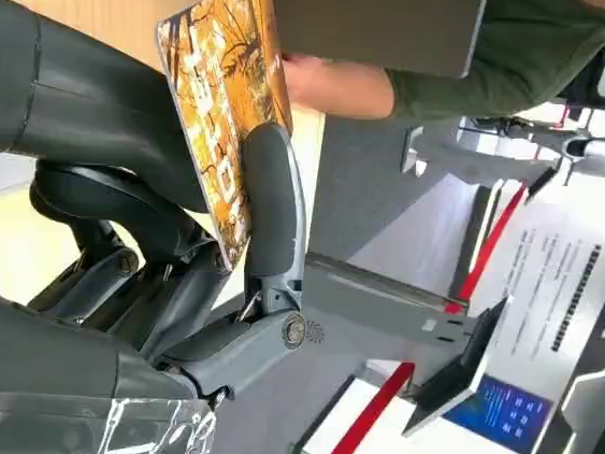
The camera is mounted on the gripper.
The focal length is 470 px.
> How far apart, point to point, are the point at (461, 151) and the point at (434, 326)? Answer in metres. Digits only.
2.25
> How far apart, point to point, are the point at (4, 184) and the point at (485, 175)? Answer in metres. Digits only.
3.42
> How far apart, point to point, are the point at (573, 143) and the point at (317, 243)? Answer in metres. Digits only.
1.30
